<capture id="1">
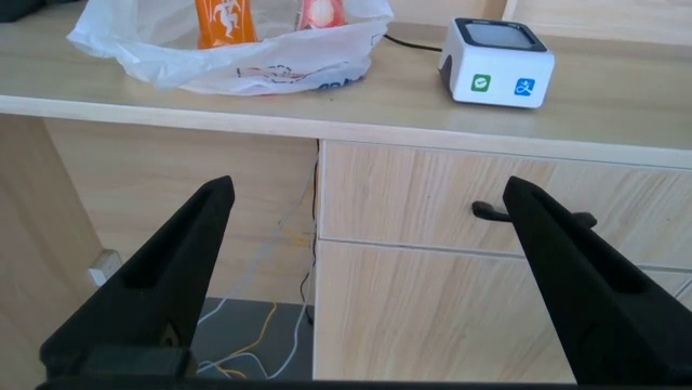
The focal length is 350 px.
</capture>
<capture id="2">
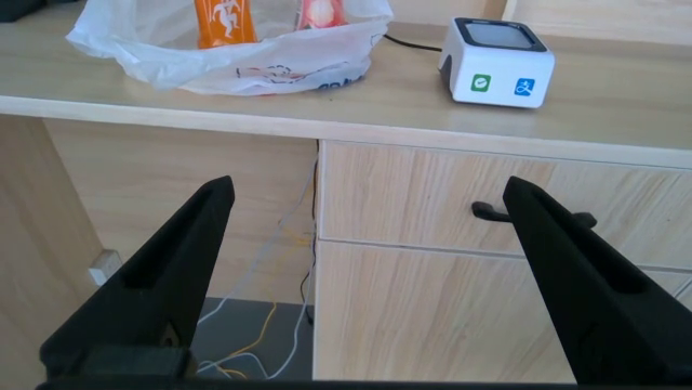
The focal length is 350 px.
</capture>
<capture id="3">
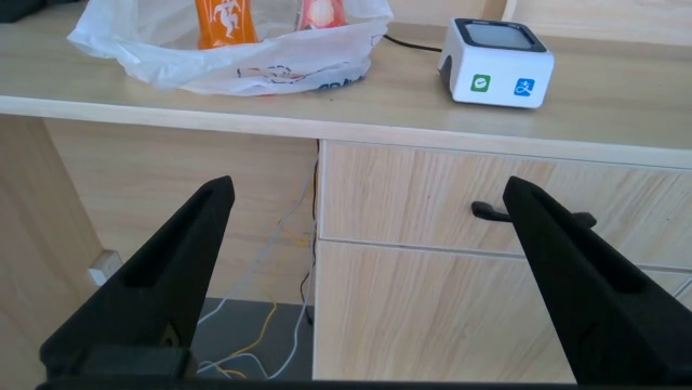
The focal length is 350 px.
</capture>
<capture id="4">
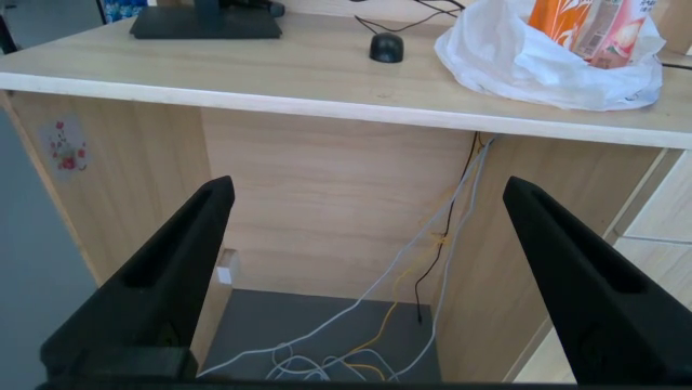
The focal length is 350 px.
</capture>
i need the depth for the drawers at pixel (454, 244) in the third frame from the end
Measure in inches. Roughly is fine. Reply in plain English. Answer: The distance from the camera to the drawers at pixel (454, 244) in the third frame from the end comes out to 16 inches.
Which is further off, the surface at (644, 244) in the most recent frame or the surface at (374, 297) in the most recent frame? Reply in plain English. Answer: Of the surface at (644, 244) in the most recent frame and the surface at (374, 297) in the most recent frame, the more distant from the viewpoint is the surface at (374, 297) in the most recent frame.
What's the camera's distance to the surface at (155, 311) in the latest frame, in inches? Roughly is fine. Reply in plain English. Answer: Relative to the camera, the surface at (155, 311) in the latest frame sits at a depth of 3 inches.
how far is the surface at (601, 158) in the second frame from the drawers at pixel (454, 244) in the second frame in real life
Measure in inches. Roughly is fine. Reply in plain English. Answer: From the drawers at pixel (454, 244) in the second frame to the surface at (601, 158) in the second frame it is 7 inches.
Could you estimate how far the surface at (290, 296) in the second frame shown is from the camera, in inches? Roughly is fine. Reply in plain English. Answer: The distance between the lens and the surface at (290, 296) in the second frame shown is 47 inches.
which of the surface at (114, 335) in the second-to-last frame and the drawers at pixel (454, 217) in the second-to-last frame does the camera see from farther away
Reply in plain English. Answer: Of the pair the surface at (114, 335) in the second-to-last frame and the drawers at pixel (454, 217) in the second-to-last frame, the one farther out is the drawers at pixel (454, 217) in the second-to-last frame.
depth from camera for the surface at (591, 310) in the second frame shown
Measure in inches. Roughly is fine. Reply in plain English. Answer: The distance between the lens and the surface at (591, 310) in the second frame shown is 3 inches.
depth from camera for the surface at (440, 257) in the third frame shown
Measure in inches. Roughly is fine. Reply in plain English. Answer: The surface at (440, 257) in the third frame shown lies at roughly 17 inches from the camera.
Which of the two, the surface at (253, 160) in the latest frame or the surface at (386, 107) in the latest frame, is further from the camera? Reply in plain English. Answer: In terms of distance to the camera, between the surface at (253, 160) in the latest frame and the surface at (386, 107) in the latest frame the larger belongs to the surface at (253, 160) in the latest frame.
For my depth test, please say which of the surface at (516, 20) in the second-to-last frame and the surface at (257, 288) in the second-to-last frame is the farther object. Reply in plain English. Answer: Of the surface at (516, 20) in the second-to-last frame and the surface at (257, 288) in the second-to-last frame, the more remote from the camera is the surface at (257, 288) in the second-to-last frame.
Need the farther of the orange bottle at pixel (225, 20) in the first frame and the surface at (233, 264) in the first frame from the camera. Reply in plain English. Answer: For the orange bottle at pixel (225, 20) in the first frame versus the surface at (233, 264) in the first frame, the deeper object is the surface at (233, 264) in the first frame.
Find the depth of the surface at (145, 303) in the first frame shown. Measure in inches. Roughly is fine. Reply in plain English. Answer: The distance from the camera to the surface at (145, 303) in the first frame shown comes out to 3 inches.
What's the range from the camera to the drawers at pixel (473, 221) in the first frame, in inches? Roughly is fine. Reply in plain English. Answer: From where the picture was taken, the drawers at pixel (473, 221) in the first frame is about 15 inches away.
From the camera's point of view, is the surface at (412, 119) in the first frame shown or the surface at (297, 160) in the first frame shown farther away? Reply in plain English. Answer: Looking at the surface at (297, 160) in the first frame shown and the surface at (412, 119) in the first frame shown, the one further back is the surface at (297, 160) in the first frame shown.
